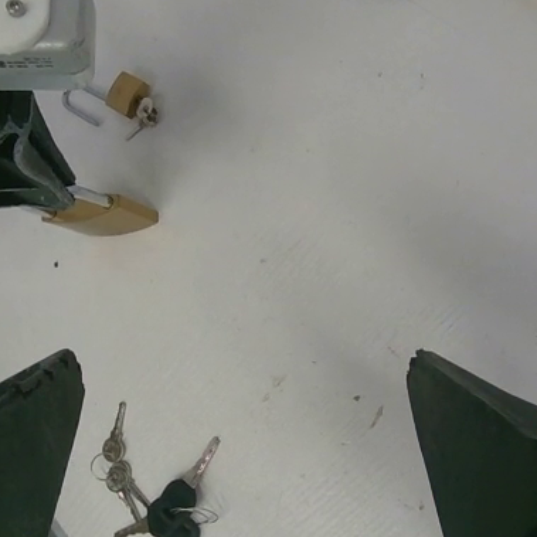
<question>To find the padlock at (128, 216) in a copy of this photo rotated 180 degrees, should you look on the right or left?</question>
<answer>right</answer>
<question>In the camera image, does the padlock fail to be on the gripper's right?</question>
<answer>yes</answer>
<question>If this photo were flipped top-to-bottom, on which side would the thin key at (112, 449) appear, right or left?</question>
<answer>left</answer>
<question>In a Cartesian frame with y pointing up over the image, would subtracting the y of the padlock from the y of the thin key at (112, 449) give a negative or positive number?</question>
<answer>negative</answer>
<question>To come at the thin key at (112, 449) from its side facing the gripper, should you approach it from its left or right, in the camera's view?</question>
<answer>right</answer>
